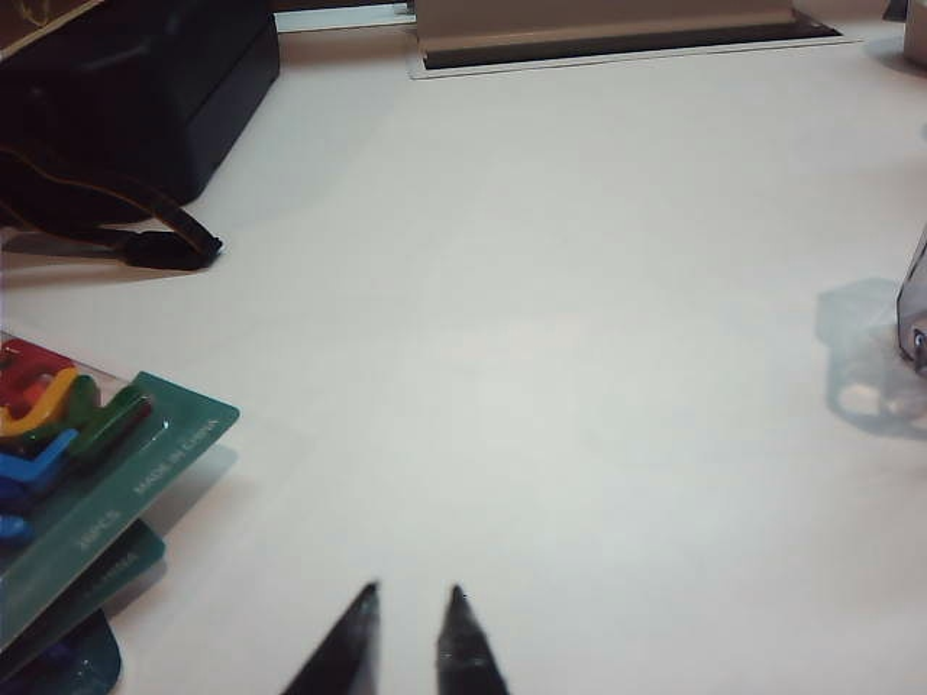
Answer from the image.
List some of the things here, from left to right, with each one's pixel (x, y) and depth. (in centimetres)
1. black box: [157, 93]; 35.1 cm
2. black strap: [190, 246]; 34.4 cm

